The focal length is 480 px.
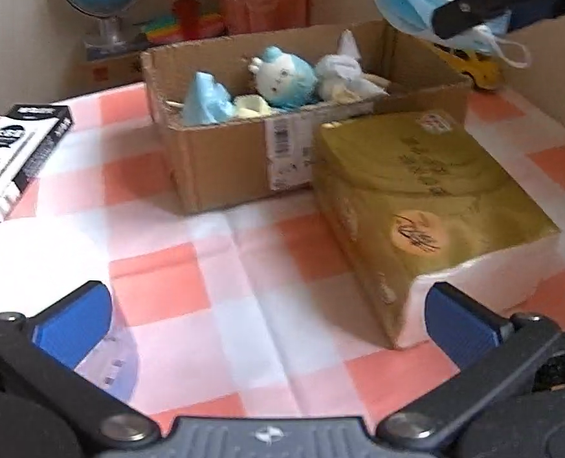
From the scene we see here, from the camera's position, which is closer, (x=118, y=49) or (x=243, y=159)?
(x=243, y=159)

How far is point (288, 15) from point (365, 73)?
1.719 ft

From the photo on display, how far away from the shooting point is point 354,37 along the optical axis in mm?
415

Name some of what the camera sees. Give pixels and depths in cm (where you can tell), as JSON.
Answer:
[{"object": "gold tissue pack", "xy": [423, 203], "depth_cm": 23.9}, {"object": "checked cloth", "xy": [171, 274], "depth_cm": 28.9}, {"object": "blue plush doll", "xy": [284, 77], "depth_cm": 37.3}, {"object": "black-and-white carton", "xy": [2, 165], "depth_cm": 34.0}, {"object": "mask", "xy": [410, 6]}]

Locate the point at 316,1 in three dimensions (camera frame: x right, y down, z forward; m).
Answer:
(0.069, -0.441, 0.864)

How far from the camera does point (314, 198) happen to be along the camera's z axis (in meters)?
0.337

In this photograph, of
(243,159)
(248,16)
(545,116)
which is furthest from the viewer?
(248,16)

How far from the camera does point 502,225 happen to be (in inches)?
8.96

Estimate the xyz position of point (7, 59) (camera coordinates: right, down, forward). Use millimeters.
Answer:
(-738, -435, 1080)

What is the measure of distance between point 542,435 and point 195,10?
4.067 feet

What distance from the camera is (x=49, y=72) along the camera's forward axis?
114.9cm

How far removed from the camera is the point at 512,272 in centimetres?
23.1

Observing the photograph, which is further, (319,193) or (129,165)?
(129,165)

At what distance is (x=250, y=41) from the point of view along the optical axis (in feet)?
1.271

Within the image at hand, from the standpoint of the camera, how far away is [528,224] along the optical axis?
22.8 cm

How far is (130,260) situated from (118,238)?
2.4 centimetres

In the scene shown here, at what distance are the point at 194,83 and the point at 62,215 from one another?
140mm

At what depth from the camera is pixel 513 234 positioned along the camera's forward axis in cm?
22.3
